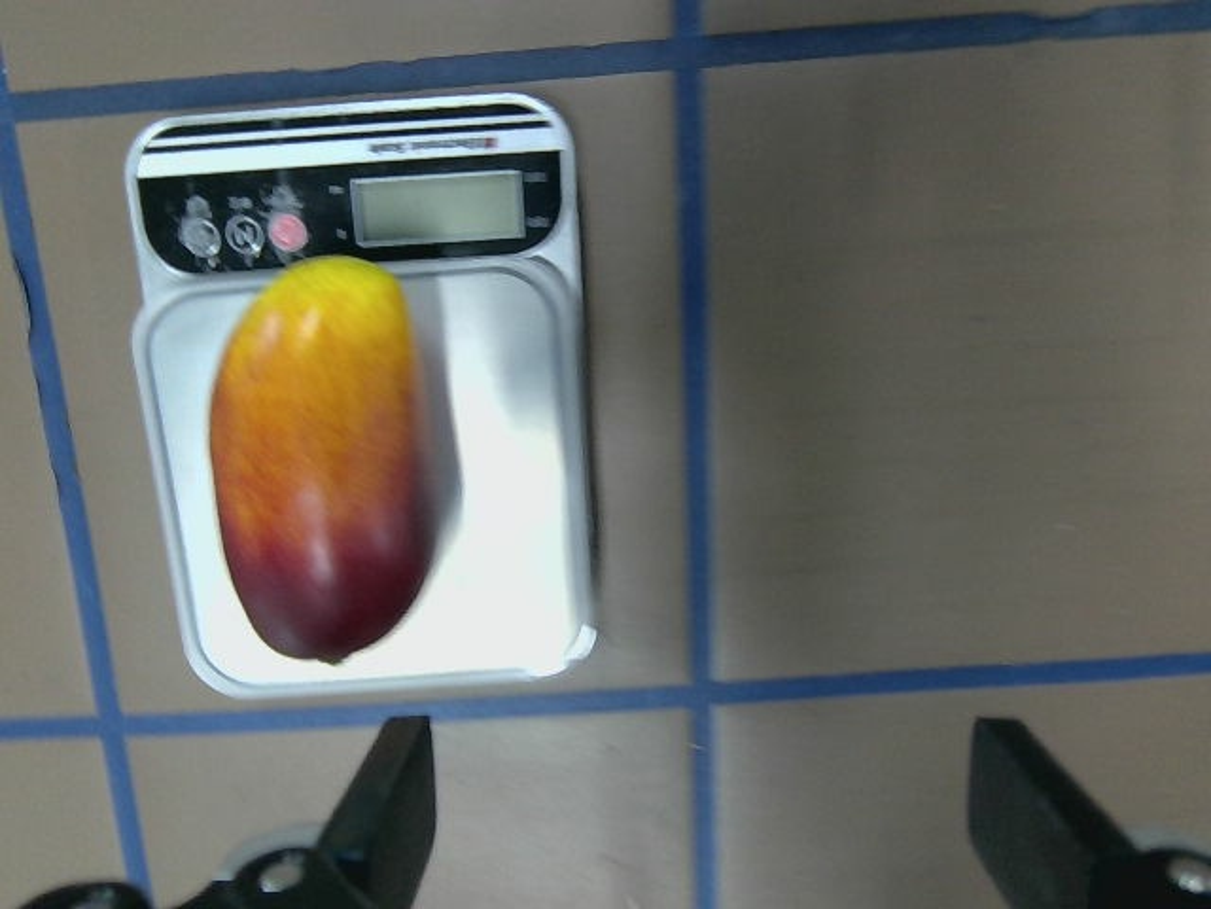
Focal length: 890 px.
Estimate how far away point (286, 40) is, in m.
0.286
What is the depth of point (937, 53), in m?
0.293
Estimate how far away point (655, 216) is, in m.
0.302
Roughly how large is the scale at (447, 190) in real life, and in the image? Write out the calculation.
True size ≈ 21.2 cm
Edge pixels: (344, 105), (380, 691)
Apparent size = √((380 − 344)² + (691 − 105)²) = 587 px
